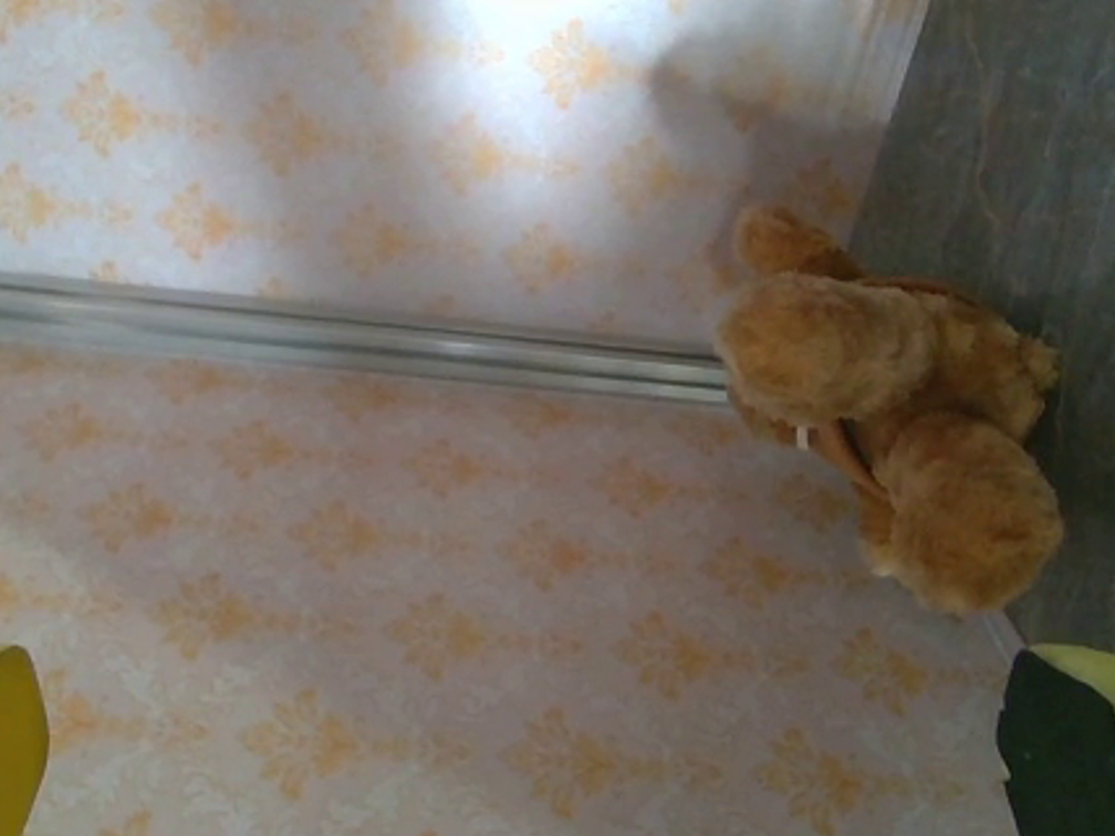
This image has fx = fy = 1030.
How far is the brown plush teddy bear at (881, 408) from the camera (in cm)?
40.1
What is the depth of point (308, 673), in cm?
51.4
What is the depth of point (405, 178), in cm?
71.2
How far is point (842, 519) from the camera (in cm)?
67.5
